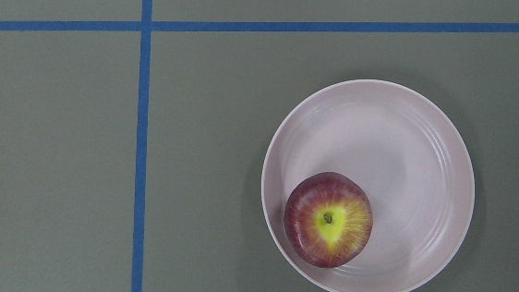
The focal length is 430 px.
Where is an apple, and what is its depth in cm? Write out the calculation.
Location: (327, 217)
Opposite edges: (295, 251), (359, 187)
Size in the image = √((359 − 295)² + (251 − 187)²) = 91 px
True size ≈ 7.5 cm
Depth = focal length × true size / size in the image = 430 × 7.5 / 91 = 35.4 cm
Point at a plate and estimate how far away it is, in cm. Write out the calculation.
Location: (374, 131)
Opposite edges: (261, 189), (474, 189)
Size in the image = 474 − 261 = 213 px
True size ≈ 20.0 cm
Depth = focal length × true size / size in the image = 430 × 20.0 / 213 = 40.4 cm
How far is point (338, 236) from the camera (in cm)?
35.0
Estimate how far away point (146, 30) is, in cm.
43.6
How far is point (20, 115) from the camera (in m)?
0.422
